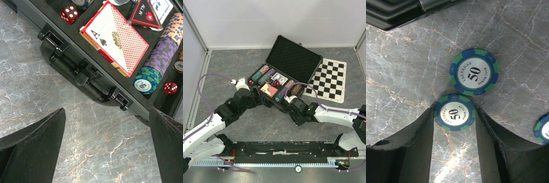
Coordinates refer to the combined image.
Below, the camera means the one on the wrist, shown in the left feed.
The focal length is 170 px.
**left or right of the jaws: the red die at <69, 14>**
Left

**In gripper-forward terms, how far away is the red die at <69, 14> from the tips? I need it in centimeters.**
Approx. 13.1 centimeters

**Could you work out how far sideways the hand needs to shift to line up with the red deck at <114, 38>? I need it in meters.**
Right 0.010 meters

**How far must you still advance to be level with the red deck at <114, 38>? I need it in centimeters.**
Approx. 12.0 centimeters

